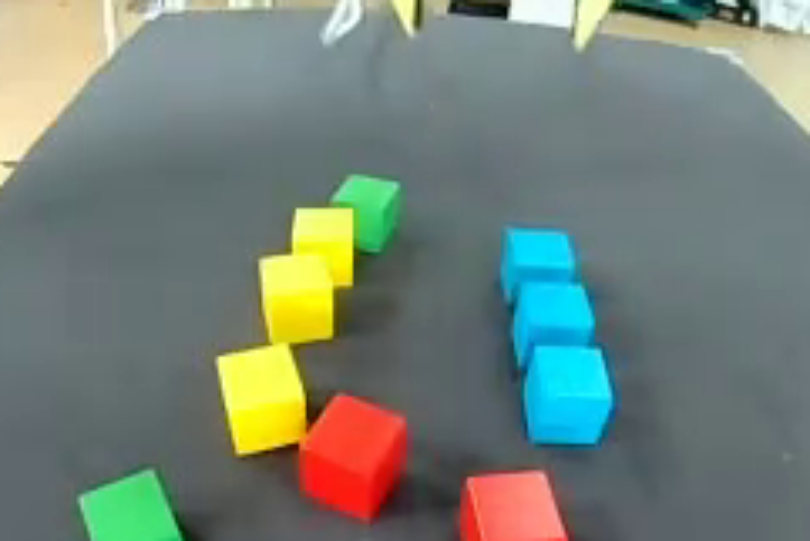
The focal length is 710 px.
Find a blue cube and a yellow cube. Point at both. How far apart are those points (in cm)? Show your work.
Blue cube: at (566, 378), depth ≈ 29.1 cm
Yellow cube: at (260, 381), depth ≈ 26.5 cm
Gap across the image ≈ 12.0 cm
Depth gap = 29.1 - 26.5 = 2.6 cm
Distance = sqrt(gap across the image^2 + depth gap^2) = sqrt(12.0^2 + 2.6^2) = 12.3 cm
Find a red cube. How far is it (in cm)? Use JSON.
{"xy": [515, 539], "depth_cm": 23.2}
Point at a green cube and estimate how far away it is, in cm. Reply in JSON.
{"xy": [132, 529], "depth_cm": 20.9}
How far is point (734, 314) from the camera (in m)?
0.392
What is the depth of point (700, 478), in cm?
30.0
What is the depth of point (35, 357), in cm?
29.2
